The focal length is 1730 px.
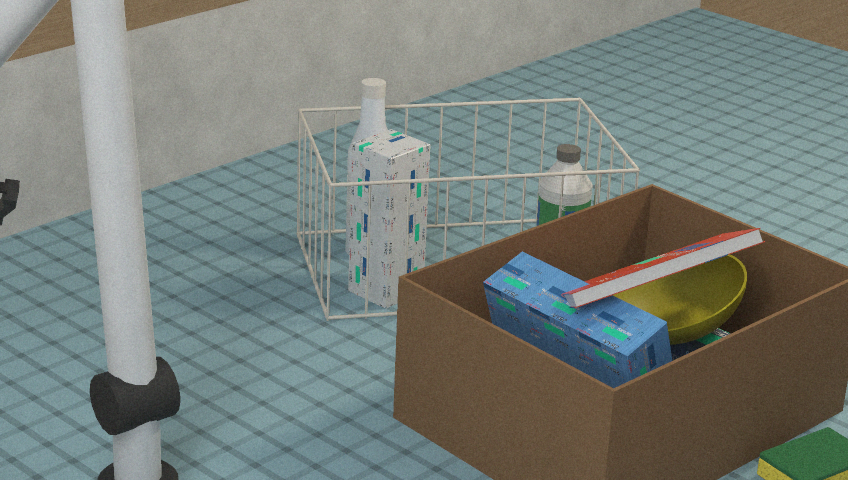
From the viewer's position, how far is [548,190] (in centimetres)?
216.7

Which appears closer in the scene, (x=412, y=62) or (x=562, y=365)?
(x=562, y=365)

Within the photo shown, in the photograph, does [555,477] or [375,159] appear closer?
[555,477]

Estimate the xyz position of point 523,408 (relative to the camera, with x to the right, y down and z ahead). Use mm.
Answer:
(98, 166, 1702)

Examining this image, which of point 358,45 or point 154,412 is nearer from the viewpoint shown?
point 154,412

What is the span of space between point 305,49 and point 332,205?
352 millimetres

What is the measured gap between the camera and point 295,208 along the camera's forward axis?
235.2cm

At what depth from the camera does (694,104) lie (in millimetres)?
2779

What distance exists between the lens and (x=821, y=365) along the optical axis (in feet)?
6.08

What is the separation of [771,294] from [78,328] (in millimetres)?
798

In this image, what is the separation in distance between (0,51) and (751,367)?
796mm

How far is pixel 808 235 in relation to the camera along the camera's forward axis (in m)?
2.34

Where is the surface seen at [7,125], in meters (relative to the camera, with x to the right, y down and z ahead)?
(-0.524, -0.144, 2.180)

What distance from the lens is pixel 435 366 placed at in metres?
1.79

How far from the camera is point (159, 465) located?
5.495 feet

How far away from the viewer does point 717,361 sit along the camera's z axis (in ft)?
5.59

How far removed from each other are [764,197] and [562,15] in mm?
645
